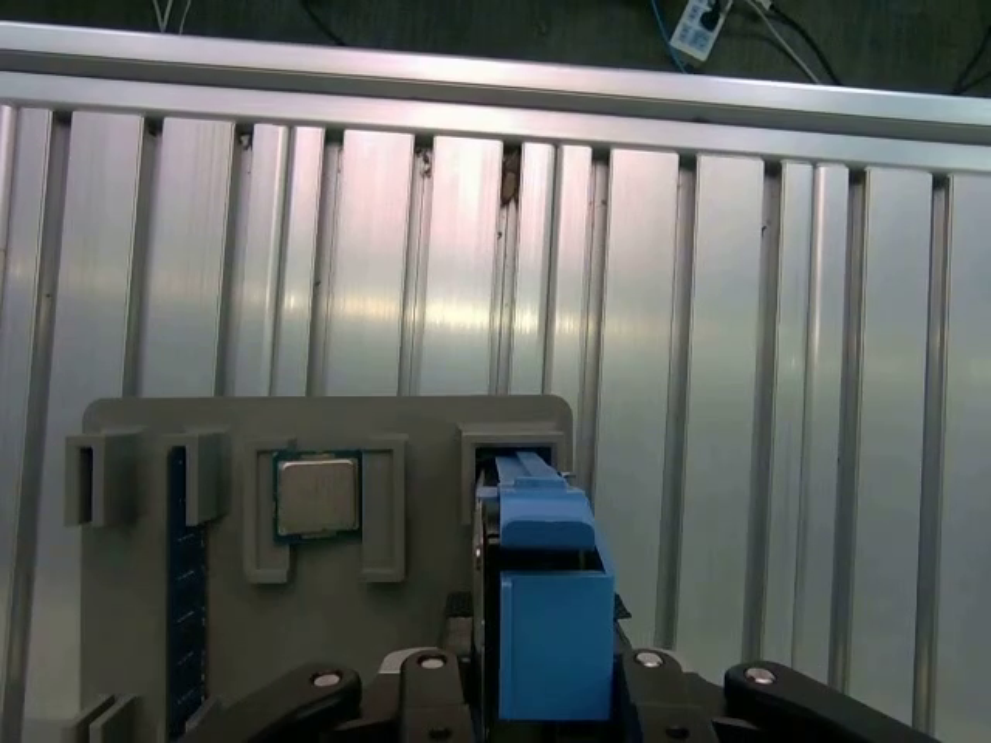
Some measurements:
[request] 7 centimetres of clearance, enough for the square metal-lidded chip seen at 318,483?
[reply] Yes.
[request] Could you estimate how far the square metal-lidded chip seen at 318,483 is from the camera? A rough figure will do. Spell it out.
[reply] Twenty-five centimetres.
